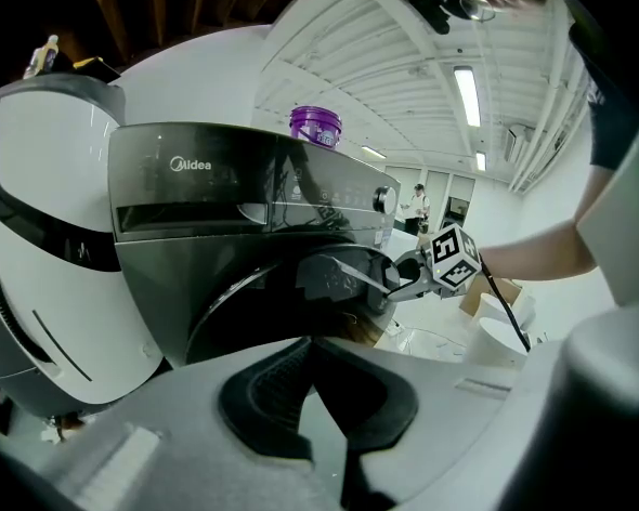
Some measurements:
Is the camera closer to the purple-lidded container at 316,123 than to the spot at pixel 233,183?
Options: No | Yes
No
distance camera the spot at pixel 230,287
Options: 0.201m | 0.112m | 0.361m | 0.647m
0.201m
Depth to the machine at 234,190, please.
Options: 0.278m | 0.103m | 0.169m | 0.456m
0.169m
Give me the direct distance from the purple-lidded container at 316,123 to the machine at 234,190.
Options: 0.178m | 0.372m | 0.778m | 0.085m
0.372m
